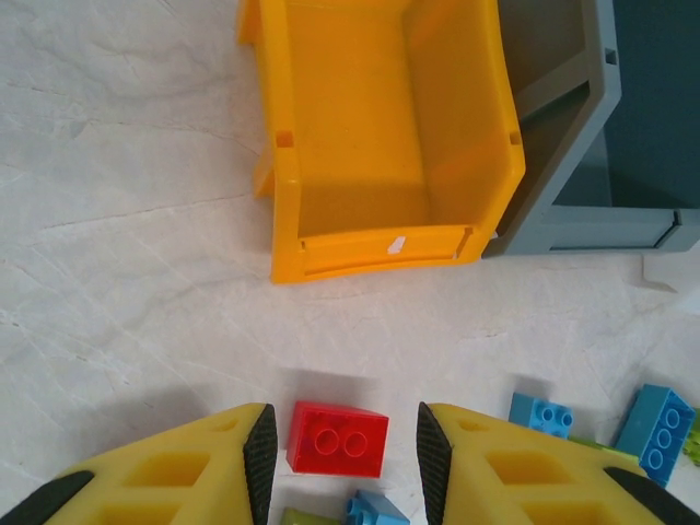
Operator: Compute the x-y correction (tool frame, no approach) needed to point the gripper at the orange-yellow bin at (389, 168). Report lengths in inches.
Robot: right 1.1 in, up 0.3 in
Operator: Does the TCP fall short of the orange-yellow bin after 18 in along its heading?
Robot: no
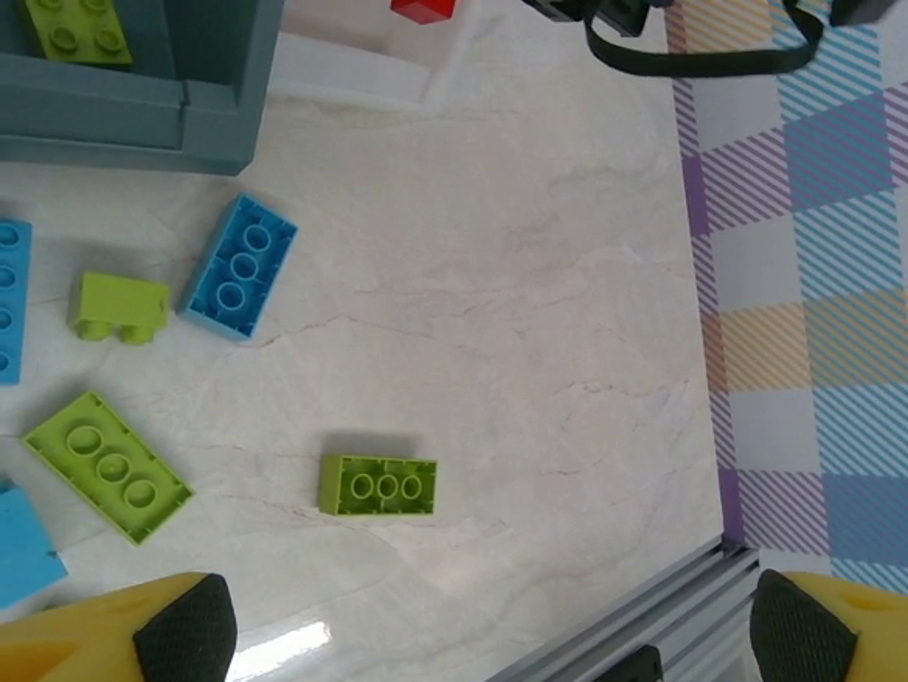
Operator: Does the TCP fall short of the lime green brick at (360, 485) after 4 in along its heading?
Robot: yes
